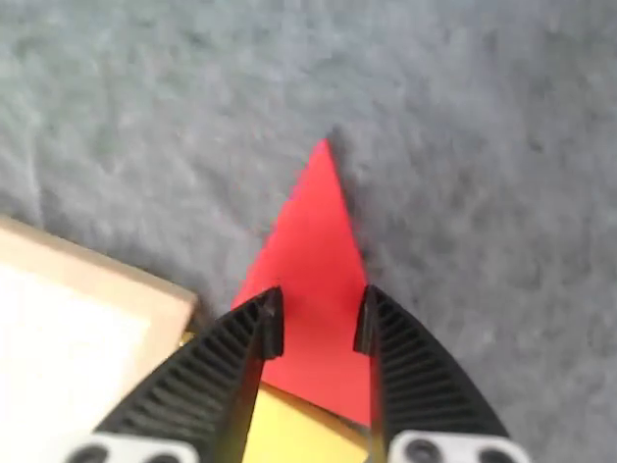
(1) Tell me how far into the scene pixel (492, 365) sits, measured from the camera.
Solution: 131 mm
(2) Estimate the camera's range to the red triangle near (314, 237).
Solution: 123 mm
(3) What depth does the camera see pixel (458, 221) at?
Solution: 119 mm
